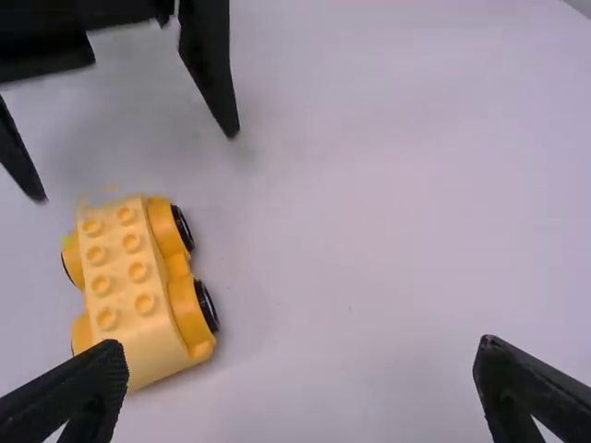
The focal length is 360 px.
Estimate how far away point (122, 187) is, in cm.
23.1
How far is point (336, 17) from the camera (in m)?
0.318
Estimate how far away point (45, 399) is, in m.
0.066
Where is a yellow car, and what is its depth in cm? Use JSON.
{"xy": [126, 254], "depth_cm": 16.2}
